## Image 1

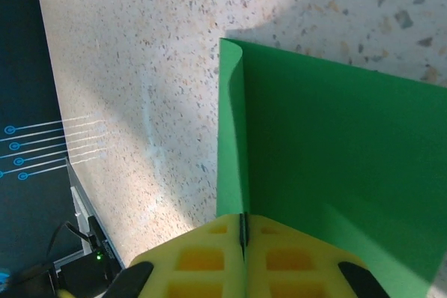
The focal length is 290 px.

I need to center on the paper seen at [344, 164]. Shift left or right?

Right.

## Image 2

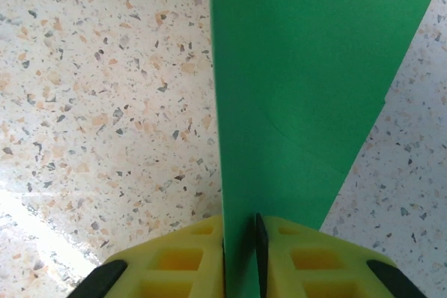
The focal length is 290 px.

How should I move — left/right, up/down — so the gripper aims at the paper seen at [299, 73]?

Right by 2.1 cm, up by 3.9 cm.

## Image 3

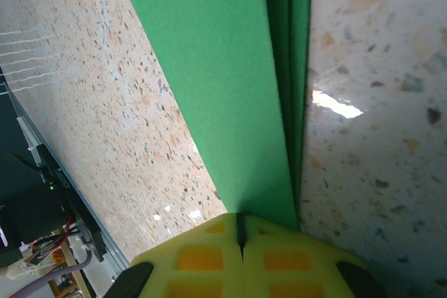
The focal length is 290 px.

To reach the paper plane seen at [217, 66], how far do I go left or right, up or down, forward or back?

Left by 0.7 cm, up by 5.2 cm, forward by 0.2 cm.

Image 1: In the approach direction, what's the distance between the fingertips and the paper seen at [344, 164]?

0.9 cm.

